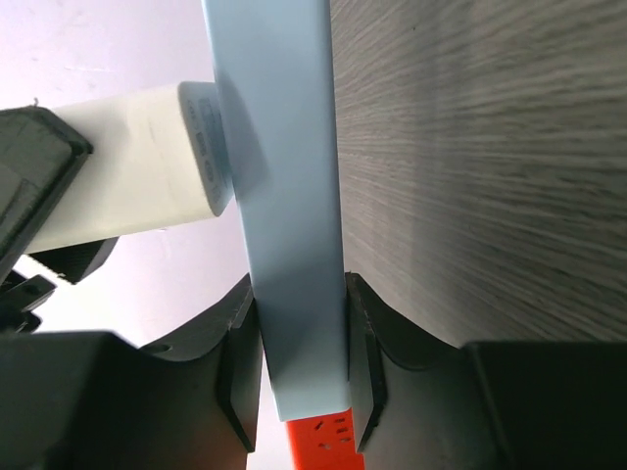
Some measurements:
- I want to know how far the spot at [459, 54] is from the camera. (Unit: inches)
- approximately 3.9 in
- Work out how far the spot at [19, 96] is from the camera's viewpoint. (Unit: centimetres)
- approximately 42.0 cm
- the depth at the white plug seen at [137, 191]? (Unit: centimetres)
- approximately 8.2 cm
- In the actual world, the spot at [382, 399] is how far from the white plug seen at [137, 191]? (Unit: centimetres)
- approximately 6.7 cm
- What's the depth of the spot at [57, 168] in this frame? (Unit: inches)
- approximately 2.9 in
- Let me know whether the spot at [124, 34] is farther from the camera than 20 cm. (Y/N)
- Y
